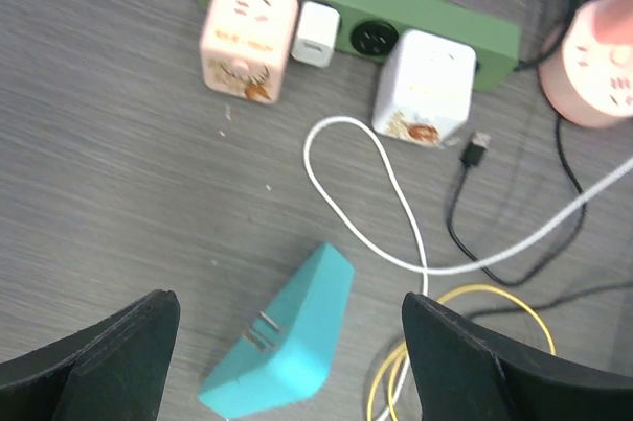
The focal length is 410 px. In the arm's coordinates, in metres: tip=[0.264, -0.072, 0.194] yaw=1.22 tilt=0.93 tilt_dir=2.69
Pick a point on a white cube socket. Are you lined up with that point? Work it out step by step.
White cube socket: pixel (425, 89)
Going straight down, the gripper lands at: (259, 286)
Gap right in the picture ~ 0.107 m
Gap up in the picture ~ 0.137 m
Picture right, in the arm's axes = (cos(yaw), sin(yaw)) = (cos(1.22), sin(1.22)) = (0.344, 0.939)
Picture up, in the arm's axes = (-sin(yaw), cos(yaw)) = (-0.939, 0.344)
Move = gap right * picture right + gap up * picture up = 0.107 * (0.344, 0.939) + 0.137 * (-0.939, 0.344) = (-0.092, 0.148) m
Target = tip + move = (0.264, -0.072) + (-0.092, 0.148) = (0.172, 0.076) m
Length of the move = sqrt((-0.092)**2 + 0.148**2) = 0.174 m
Lined up (within 0.02 m)? 0.174 >= 0.02, so no
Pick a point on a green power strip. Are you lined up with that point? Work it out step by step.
Green power strip: pixel (380, 21)
Going straight down, the gripper lands at: (259, 286)
Gap right in the picture ~ 0.081 m
Gap up in the picture ~ 0.192 m
Picture right, in the arm's axes = (cos(yaw), sin(yaw)) = (cos(1.22), sin(1.22)) = (0.344, 0.939)
Picture up, in the arm's axes = (-sin(yaw), cos(yaw)) = (-0.939, 0.344)
Move = gap right * picture right + gap up * picture up = 0.081 * (0.344, 0.939) + 0.192 * (-0.939, 0.344) = (-0.152, 0.142) m
Target = tip + move = (0.264, -0.072) + (-0.152, 0.142) = (0.112, 0.070) m
Length of the move = sqrt((-0.152)**2 + 0.142**2) = 0.208 m
Lined up (within 0.02 m)? 0.208 >= 0.02, so no
